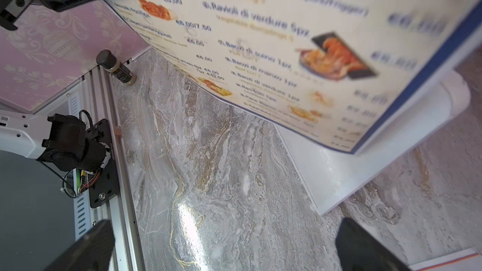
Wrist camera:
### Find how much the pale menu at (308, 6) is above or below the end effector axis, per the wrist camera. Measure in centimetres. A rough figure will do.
Should be 8 centimetres up.

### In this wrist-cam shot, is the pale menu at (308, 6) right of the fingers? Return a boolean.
True

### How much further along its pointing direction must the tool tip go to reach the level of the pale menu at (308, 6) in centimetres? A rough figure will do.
4 centimetres more.

